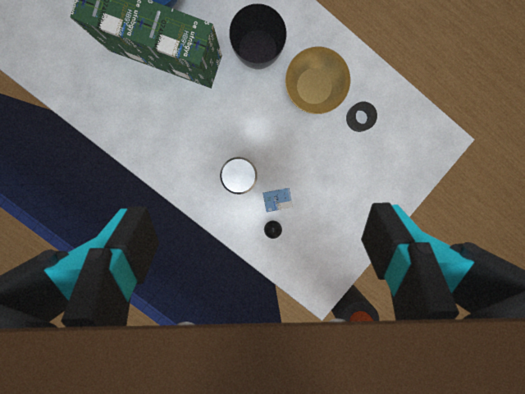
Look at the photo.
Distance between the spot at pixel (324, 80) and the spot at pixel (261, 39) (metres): 0.159
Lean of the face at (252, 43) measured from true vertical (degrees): 90
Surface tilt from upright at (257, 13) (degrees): 10
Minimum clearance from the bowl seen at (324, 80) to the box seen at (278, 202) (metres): 0.161
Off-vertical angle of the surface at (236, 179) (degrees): 90
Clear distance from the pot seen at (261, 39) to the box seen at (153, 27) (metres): 0.022
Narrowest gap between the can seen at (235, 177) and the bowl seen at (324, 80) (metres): 0.148
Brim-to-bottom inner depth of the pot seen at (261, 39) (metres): 0.061
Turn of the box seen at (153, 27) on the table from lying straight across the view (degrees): 19
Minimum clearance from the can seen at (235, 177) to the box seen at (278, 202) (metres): 0.025
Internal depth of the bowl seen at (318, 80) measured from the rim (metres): 0.032
